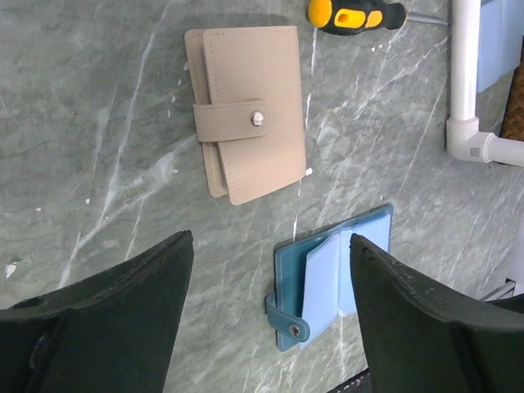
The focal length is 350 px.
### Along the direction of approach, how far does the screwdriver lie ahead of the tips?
0.17 m ahead.

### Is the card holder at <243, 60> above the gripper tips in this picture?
Yes.

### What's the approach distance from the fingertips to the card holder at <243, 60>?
0.12 m or so.

